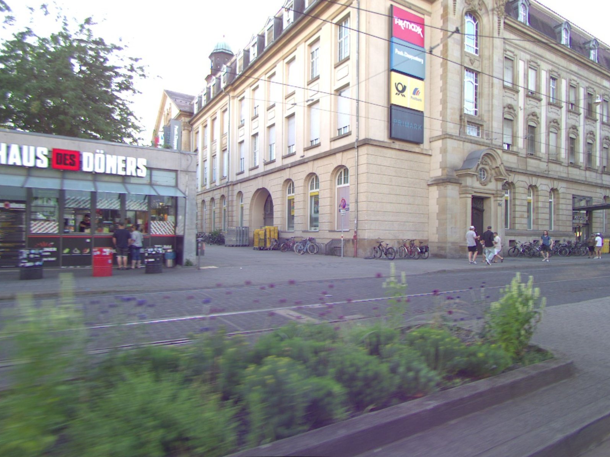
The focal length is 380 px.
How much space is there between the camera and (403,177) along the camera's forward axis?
80.4 ft

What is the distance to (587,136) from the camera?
122 ft

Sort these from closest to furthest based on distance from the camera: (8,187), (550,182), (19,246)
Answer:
(19,246) < (8,187) < (550,182)

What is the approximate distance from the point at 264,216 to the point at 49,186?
84.1 feet

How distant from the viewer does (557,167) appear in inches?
1332

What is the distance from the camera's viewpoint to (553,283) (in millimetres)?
10633

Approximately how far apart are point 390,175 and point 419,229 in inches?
166

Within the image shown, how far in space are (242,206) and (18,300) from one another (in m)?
31.1

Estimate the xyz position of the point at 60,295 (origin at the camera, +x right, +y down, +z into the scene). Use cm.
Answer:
(-514, 136, 766)

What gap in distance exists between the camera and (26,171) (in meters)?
12.8

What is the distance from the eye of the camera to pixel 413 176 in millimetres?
25030

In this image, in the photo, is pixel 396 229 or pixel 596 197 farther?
pixel 596 197

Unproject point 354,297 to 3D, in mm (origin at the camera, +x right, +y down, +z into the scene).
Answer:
(1042, 1409, 8008)

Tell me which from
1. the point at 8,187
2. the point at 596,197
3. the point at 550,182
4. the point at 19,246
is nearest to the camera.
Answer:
the point at 19,246

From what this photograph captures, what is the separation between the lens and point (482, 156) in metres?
25.7

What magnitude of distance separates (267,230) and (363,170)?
1041cm

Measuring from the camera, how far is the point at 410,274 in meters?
12.6

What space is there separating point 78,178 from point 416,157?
19.7 metres

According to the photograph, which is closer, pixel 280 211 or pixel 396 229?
pixel 396 229

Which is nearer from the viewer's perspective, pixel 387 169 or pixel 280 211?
pixel 387 169

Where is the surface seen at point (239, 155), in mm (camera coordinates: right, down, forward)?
(-7059, -7515, 40190)

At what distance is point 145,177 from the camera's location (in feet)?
49.2

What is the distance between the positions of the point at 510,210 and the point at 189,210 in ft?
83.3
